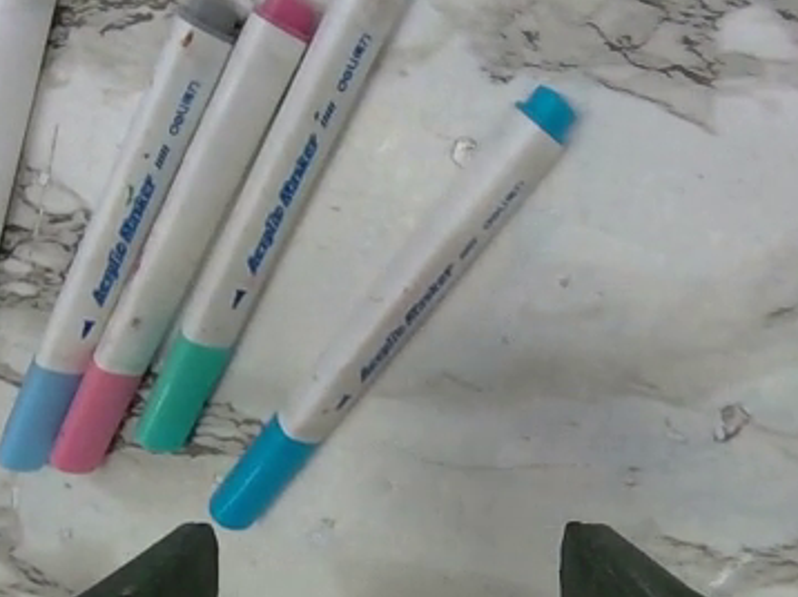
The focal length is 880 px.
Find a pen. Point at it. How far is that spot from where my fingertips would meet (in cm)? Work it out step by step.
Where the fingertips would meet: at (389, 539), depth ≈ 14.9 cm
Pen: at (507, 170), depth ≈ 18.0 cm
Ahead = object depth − fingertip depth = 18.0 − 14.9 = 3.1 cm
Right of the fingertips ≈ 2.3 cm
Down from the fingertips ≈ -7.2 cm
Distance = √(ahead² + right² + down²) = √(3.1² + 2.3² + (-7.2)²) = 8.2 cm
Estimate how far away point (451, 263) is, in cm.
18.8
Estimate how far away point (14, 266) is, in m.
0.214
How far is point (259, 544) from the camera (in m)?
0.221
